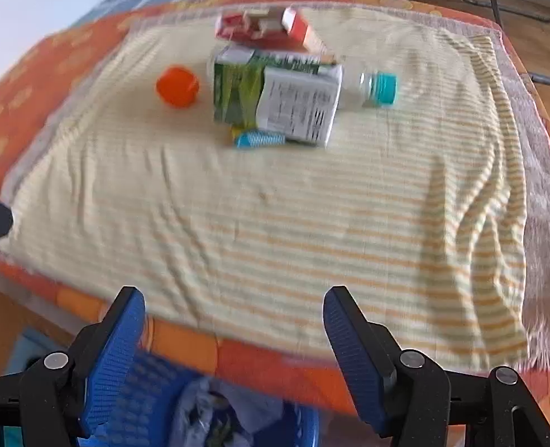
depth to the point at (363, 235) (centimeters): 25
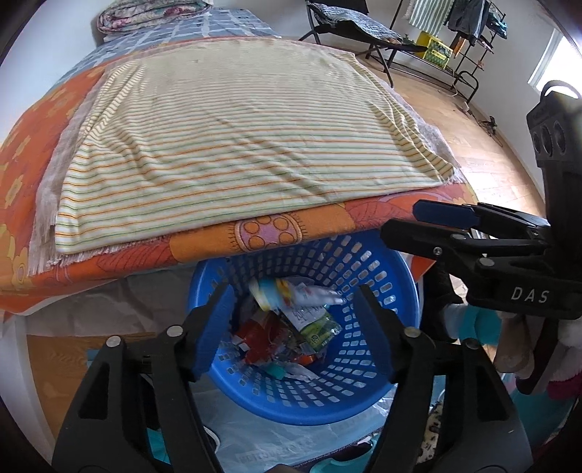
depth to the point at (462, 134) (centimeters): 115
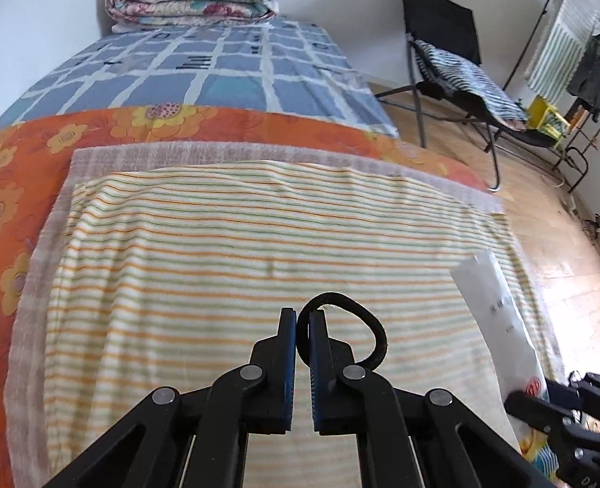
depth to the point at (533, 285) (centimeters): 31
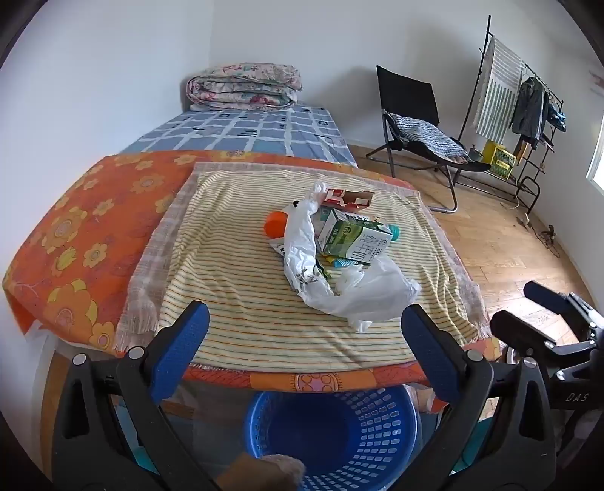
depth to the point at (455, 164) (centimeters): 102
